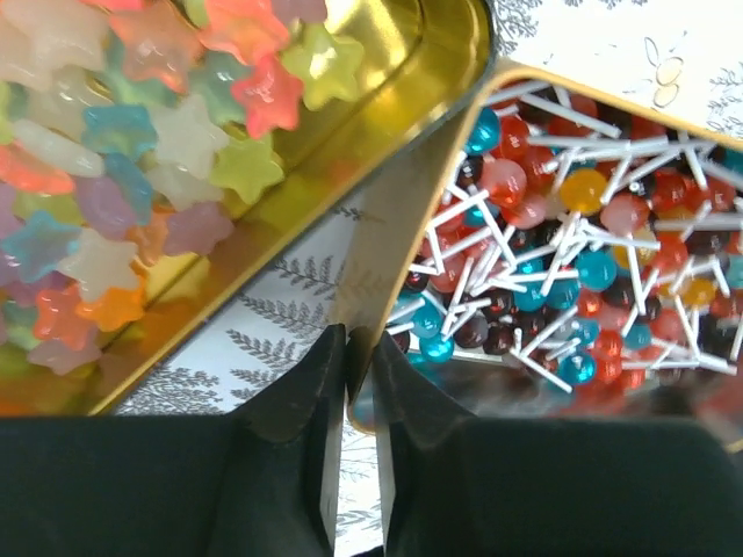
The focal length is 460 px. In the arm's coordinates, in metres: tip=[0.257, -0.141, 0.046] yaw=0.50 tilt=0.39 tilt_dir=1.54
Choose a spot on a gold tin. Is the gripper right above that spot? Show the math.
Gold tin: pixel (430, 46)
Where the gripper would land: (358, 337)
Error right in the picture: about 0.022 m
Error up in the picture: about 0.084 m
Picture right, in the arm's axes = (cos(yaw), sin(yaw)) = (cos(0.50), sin(0.50)) = (0.878, 0.479)
Picture up, in the arm's axes = (-sin(yaw), cos(yaw)) = (-0.479, 0.878)
Move = error right * picture right + error up * picture up = 0.022 * (0.878, 0.479) + 0.084 * (-0.479, 0.878) = (-0.021, 0.084) m
Goal = tip + move = (0.257, -0.141) + (-0.021, 0.084) = (0.236, -0.057) m
Length of the move = sqrt((-0.021)^2 + 0.084^2) = 0.087 m
Lined up (within 0.02 m)? 0.087 >= 0.02, so no
